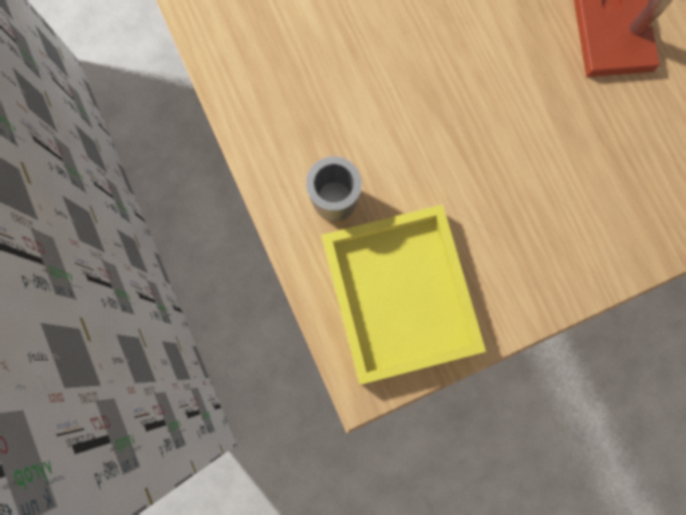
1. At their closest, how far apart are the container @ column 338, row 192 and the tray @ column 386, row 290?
0.8 cm
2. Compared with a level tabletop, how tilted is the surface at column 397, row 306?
0°
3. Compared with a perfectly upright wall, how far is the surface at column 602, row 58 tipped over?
90°
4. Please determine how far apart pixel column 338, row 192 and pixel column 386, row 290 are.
6.8 cm
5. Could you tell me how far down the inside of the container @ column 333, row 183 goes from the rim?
3.1 cm
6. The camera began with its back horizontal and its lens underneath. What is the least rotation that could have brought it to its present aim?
10°
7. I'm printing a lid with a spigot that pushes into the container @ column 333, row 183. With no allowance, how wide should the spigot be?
2.3 cm
